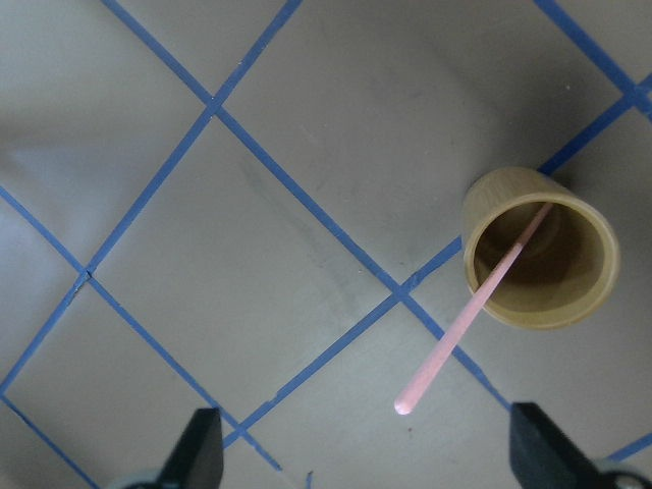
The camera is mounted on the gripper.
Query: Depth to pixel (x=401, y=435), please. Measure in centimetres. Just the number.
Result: 47.0
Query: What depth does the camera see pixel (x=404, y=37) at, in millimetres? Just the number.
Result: 372
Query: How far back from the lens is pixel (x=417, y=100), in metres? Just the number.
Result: 0.382
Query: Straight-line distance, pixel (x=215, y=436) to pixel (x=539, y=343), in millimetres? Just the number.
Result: 350
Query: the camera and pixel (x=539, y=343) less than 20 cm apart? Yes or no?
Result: No
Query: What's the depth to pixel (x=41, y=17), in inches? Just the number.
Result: 17.5
